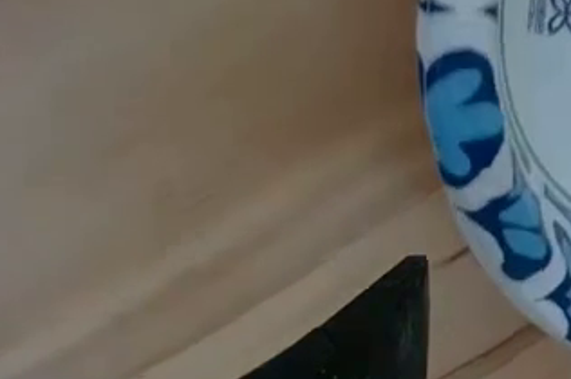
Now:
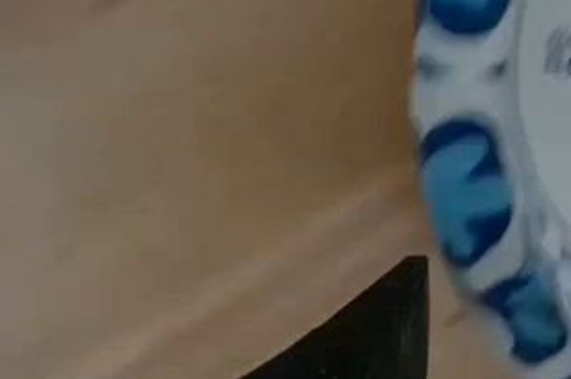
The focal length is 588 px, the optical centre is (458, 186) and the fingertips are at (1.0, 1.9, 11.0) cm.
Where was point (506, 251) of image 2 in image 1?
[497, 176]
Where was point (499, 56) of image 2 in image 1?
out of view
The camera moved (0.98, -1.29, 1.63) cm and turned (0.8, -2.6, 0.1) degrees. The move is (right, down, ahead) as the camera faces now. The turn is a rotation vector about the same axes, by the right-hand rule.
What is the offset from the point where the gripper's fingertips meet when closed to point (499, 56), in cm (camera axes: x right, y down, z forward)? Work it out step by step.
Same point in image 1: out of view, so can't triangulate
Depth by eye ~ 9.0 cm
Right of the camera = (x - centre x) * depth / focal length = (499 - 458) * 9.0 / 588 = 0.6 cm
Down from the camera = (y - centre y) * depth / focal length = (56 - 186) * 9.0 / 588 = -2.0 cm
Offset = (right, down, depth) - fingertips = (0.6, -2.0, 9.0) - (1.0, 1.9, 11.0) = (-0.4, -3.9, -2.0) cm
Between the fingers? no
